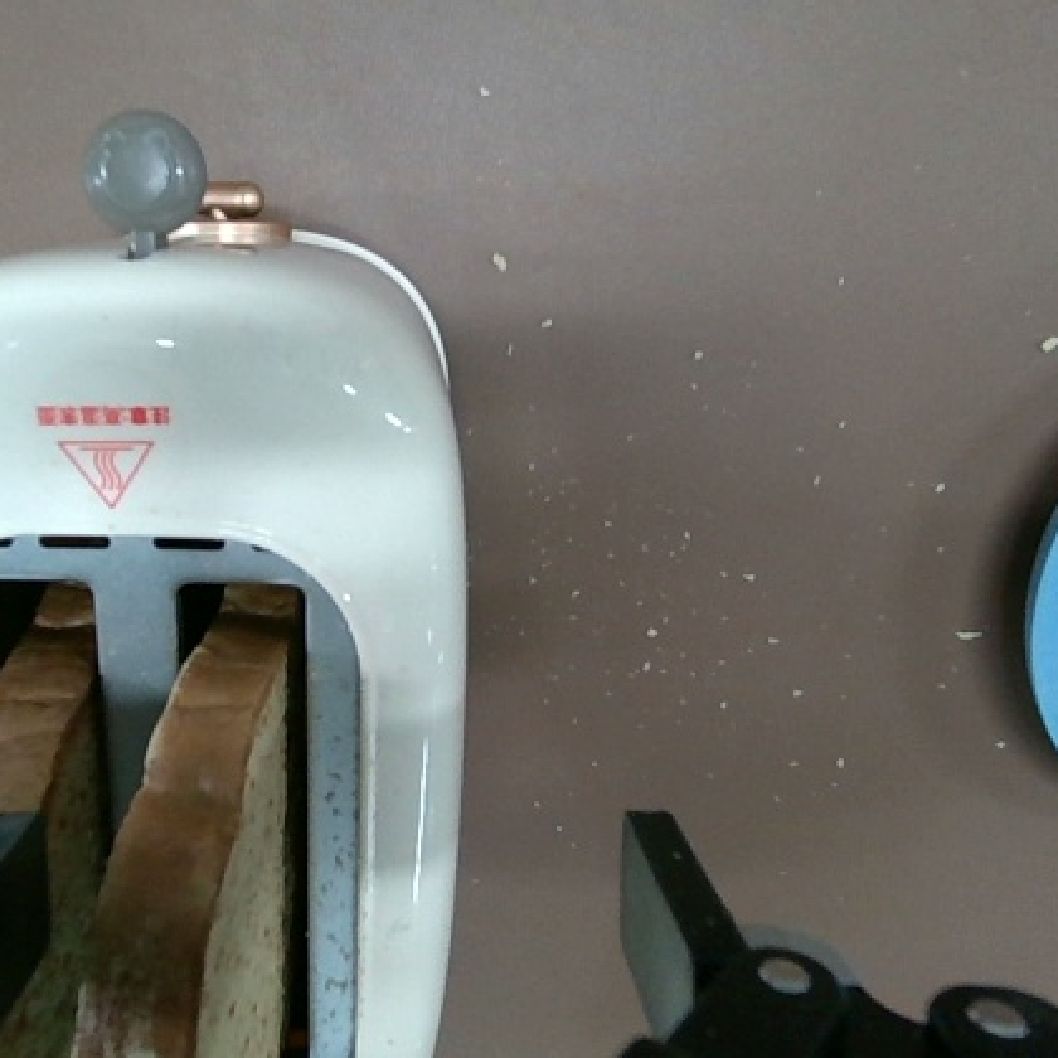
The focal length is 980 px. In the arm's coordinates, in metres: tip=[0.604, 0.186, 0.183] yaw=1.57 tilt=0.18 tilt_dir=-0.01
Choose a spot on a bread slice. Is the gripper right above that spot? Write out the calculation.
Bread slice: at (192, 913)
Spot straight below the gripper: (346, 733)
Offset right in the image ≈ -0.019 m
Offset up in the image ≈ 0.005 m (measured in the arm's xy plane; from this camera angle, the point appears below the landing spot)
Image right, in the arm's axes = (cos(yaw), sin(yaw)) = (cos(1.57), sin(1.57)) = (0.001, 1.000)
Image up, in the arm's axes = (-sin(yaw), cos(yaw)) = (-1.000, 0.001)
Move = offset right × image right + offset up × image up = -0.019 × (0.001, 1.000) + 0.005 × (-1.000, 0.001) = (-0.005, -0.019) m
Target = tip + move = (0.604, 0.186) + (-0.005, -0.019) = (0.599, 0.167) m
Length of the move = √((-0.005)² + (-0.019)²) = 0.01965 m
Lined up (within 0.02 m)? 0.01965 < 0.02, so yes
